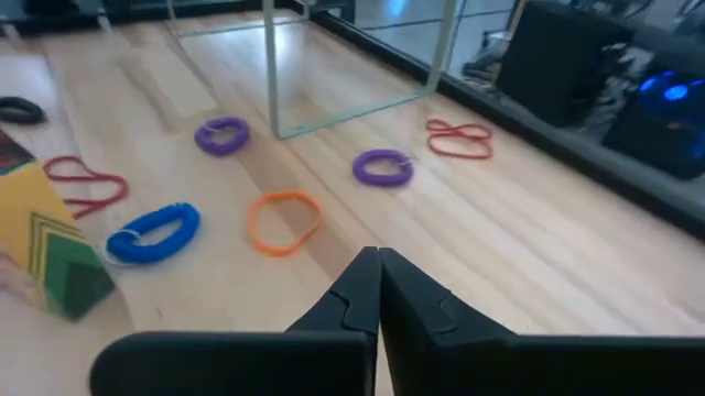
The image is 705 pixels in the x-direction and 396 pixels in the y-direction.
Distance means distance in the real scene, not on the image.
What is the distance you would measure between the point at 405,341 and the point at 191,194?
0.827ft

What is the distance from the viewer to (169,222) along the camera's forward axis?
25.5cm

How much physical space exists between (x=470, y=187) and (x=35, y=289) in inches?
12.18

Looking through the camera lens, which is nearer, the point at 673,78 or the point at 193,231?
the point at 193,231

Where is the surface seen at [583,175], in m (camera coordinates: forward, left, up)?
(0.350, -0.231, 0.024)

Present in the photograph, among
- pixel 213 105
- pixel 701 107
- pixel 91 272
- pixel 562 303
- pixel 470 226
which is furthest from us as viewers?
pixel 701 107

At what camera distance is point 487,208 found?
0.301m

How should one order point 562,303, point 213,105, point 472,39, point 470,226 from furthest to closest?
point 472,39, point 213,105, point 470,226, point 562,303

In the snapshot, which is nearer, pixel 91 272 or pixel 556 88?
pixel 91 272

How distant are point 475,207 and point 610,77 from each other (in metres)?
2.360

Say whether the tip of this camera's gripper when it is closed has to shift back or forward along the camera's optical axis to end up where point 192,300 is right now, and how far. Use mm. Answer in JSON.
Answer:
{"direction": "forward", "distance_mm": 106}

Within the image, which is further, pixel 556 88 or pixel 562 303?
pixel 556 88

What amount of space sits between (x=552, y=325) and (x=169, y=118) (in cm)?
37.6

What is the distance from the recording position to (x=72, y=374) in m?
0.178

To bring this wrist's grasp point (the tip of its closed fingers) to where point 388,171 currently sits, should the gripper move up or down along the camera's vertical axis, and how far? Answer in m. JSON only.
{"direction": "up", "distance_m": 0.045}

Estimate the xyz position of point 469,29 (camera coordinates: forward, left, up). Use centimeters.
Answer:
(337.7, -114.9, 162.9)

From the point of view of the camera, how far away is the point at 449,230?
10.95 inches

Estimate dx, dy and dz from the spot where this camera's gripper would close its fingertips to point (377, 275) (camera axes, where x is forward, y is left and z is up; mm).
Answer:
(-25, 4, 1)

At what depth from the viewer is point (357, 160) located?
0.326 metres

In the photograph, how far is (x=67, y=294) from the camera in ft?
0.617

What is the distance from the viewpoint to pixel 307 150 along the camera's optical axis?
0.341 metres

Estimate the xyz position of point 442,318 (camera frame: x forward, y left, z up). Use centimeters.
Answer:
(6.4, -1.7, -2.1)

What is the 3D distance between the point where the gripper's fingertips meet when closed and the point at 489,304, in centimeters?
15.4

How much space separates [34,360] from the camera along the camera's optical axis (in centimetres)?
18.2

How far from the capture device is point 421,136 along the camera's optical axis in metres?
0.376

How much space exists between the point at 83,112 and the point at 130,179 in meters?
0.131

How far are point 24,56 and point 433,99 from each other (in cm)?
50.3
